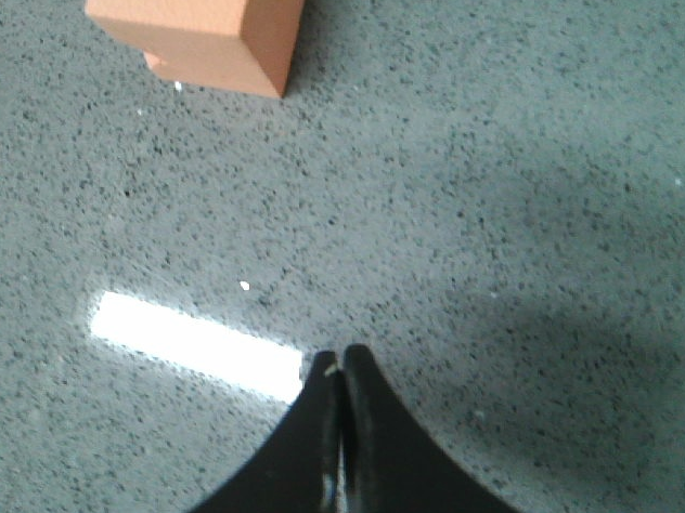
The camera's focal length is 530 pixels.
- depth reading for the spot at pixel column 36, row 179: 25.4 centimeters
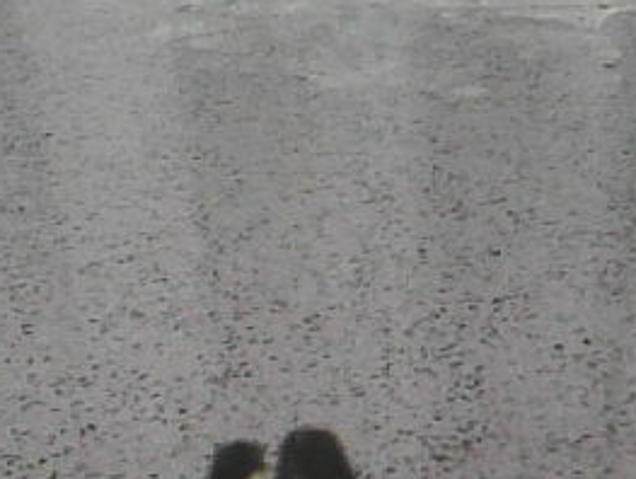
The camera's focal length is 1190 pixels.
- depth reading for the spot at pixel column 76, row 3: 57.5 centimeters
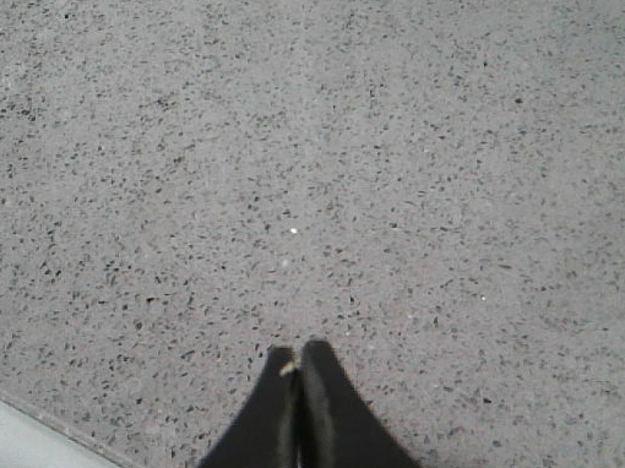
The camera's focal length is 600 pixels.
- depth reading for the spot at pixel column 384, row 411: 21.7 centimeters
